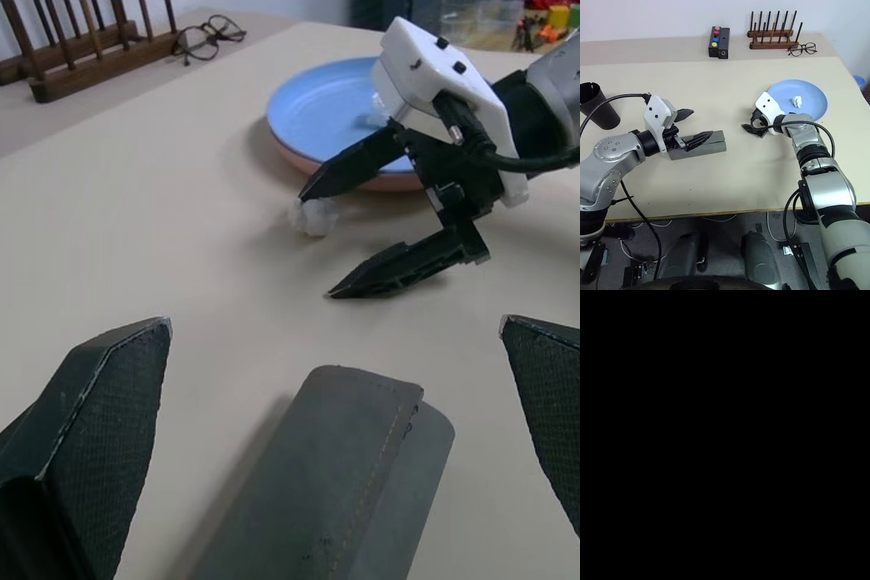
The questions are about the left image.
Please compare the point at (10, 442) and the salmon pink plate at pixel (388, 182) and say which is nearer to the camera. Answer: the point at (10, 442)
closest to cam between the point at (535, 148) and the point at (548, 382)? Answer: the point at (548, 382)
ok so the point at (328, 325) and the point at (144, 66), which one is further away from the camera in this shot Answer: the point at (144, 66)
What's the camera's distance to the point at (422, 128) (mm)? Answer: ~223 millimetres
